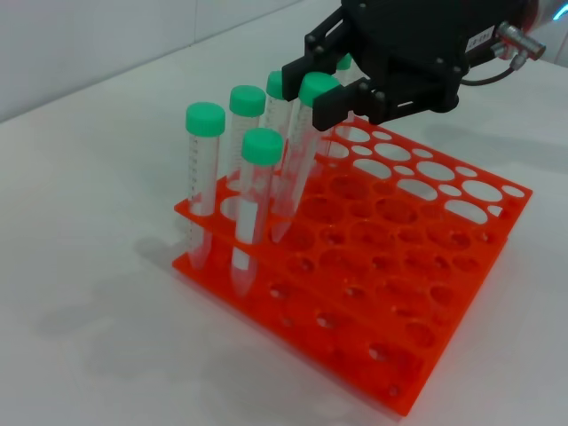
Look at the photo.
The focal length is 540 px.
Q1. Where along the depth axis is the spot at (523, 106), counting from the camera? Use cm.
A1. 64.3 cm

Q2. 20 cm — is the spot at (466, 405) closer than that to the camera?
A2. nope

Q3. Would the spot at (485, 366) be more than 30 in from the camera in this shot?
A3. nope

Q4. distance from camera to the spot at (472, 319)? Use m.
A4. 0.340 m

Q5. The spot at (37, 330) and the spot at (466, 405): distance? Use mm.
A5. 226 mm

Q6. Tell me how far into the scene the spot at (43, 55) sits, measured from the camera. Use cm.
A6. 47.2 cm

